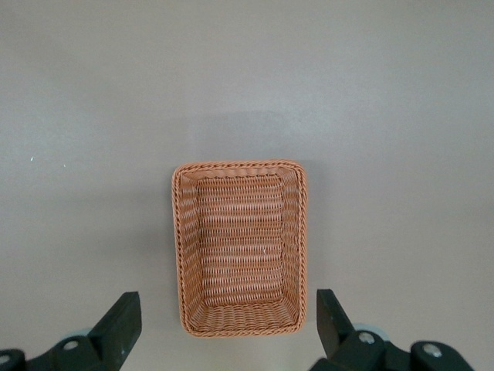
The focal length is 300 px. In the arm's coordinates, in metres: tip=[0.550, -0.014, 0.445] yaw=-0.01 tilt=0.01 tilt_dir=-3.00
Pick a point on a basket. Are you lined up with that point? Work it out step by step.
Basket: at (239, 210)
Where the gripper would land: (244, 190)
Gap right in the image ≈ -0.010 m
Gap up in the image ≈ -0.039 m
Image right, in the arm's axes = (cos(yaw), sin(yaw)) = (cos(-0.01), sin(-0.01)) = (1.000, -0.010)
Image up, in the arm's axes = (-sin(yaw), cos(yaw)) = (0.010, 1.000)
Move = gap right × image right + gap up × image up = -0.010 × (1.000, -0.010) + (-0.039) × (0.010, 1.000) = (-0.010, -0.039) m
Target = tip + move = (0.550, -0.014) + (-0.010, -0.039) = (0.540, -0.053) m
Length of the move = √((-0.010)² + (-0.039)²) = 0.040 m
Lined up (within 0.02 m)? 0.040 ≥ 0.02, so no
